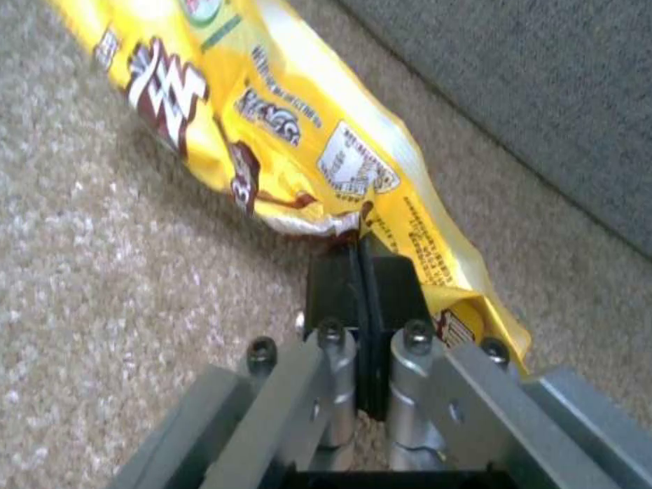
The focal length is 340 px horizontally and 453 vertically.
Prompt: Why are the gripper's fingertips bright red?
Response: They aren't red; the gripper's fingertips are black.

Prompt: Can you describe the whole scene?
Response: A metal gripper with black fingertips is closed at the edge of a crinkled yellow bag with brown and white printing. The bag lies on a beige carpet, and a gray surface fills the upper right corner.

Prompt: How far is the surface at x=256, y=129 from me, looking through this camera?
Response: Around 13.3 cm

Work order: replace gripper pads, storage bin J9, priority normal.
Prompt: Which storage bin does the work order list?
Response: Bin J9

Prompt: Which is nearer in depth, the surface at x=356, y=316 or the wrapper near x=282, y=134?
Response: The surface at x=356, y=316

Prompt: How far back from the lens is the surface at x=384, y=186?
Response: Around 13.3 cm

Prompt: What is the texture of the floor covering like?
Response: It is a speckled carpet with a short, fuzzy pile.

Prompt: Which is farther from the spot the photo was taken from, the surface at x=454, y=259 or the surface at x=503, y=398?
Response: The surface at x=454, y=259

